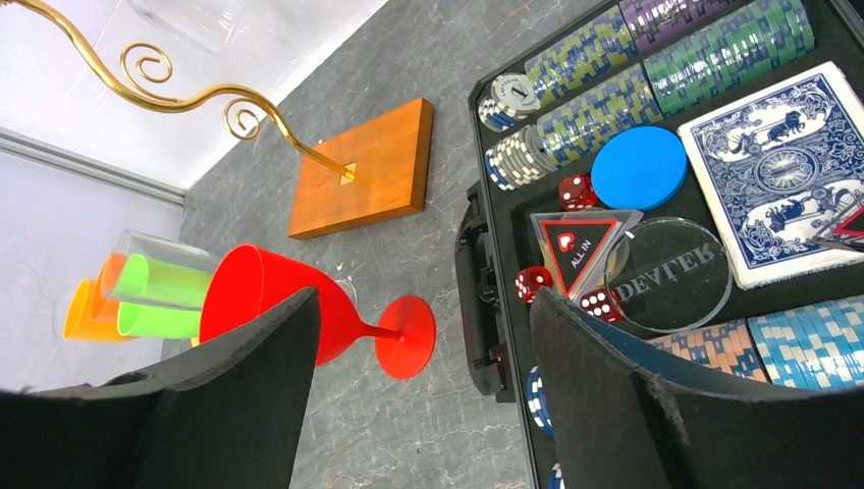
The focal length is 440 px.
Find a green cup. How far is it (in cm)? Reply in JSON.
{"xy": [154, 280], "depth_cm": 34.1}
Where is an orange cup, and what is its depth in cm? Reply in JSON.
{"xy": [82, 323], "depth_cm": 54.8}
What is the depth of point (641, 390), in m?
0.073
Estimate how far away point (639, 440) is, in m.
0.073
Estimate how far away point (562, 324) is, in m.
0.114
